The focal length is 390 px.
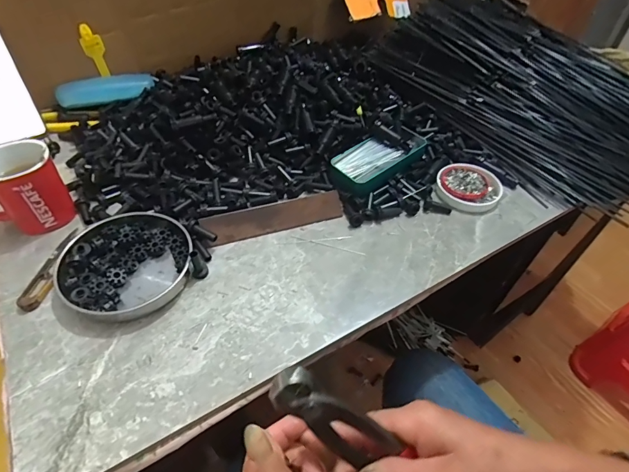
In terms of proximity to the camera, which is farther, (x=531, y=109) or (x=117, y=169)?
(x=531, y=109)

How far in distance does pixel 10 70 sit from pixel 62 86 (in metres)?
0.089

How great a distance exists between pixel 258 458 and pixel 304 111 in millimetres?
500

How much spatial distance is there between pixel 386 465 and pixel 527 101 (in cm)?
65.6

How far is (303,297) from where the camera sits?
44.2cm

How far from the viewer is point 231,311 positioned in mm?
427

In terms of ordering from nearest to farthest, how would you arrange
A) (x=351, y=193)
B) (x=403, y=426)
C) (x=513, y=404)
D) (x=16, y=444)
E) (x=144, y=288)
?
(x=403, y=426) < (x=16, y=444) < (x=144, y=288) < (x=351, y=193) < (x=513, y=404)

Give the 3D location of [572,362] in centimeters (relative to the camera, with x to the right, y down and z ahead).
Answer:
(86.6, 42.6, 132.0)

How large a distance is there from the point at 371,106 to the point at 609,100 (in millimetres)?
409

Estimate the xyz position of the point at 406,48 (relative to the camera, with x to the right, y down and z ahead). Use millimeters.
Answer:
(184, -375, 786)

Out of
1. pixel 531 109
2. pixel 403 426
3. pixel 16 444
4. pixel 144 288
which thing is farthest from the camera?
pixel 531 109

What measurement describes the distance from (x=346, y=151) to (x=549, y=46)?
50.1 centimetres

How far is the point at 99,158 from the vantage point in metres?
0.559

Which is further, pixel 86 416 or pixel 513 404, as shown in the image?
pixel 513 404

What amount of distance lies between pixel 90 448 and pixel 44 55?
636 mm

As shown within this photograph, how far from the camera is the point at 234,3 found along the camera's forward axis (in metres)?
0.761

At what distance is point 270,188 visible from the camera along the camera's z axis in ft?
1.818

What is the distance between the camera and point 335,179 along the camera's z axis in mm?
561

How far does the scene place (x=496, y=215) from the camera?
55.6cm

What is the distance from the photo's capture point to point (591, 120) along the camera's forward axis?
2.160ft

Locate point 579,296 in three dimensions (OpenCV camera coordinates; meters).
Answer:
(1.053, 0.241, 1.563)

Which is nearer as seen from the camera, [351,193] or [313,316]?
[313,316]

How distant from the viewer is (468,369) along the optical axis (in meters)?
1.263
